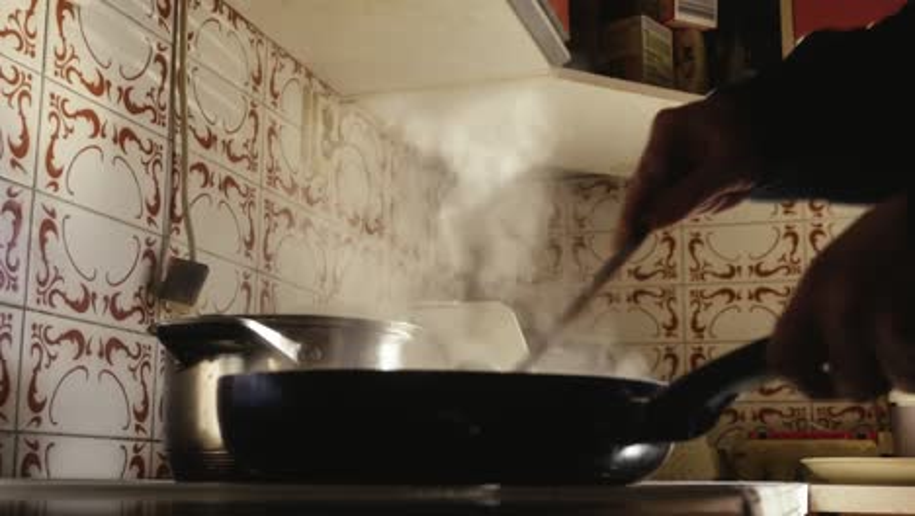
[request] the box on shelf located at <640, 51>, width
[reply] around 8.1 centimetres
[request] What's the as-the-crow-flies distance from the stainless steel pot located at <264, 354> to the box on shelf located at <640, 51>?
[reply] around 104.4 centimetres
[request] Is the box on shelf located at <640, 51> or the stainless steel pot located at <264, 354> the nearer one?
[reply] the stainless steel pot
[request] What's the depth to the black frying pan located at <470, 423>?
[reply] around 106.2 centimetres
